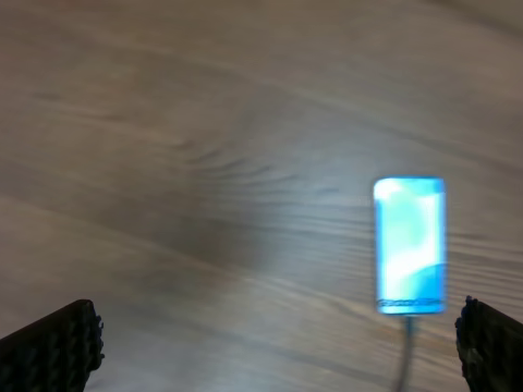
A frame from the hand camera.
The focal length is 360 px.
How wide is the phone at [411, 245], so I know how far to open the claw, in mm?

81 mm.

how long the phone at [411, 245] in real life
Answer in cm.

15.6 cm.

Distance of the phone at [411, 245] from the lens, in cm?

40.6 cm.

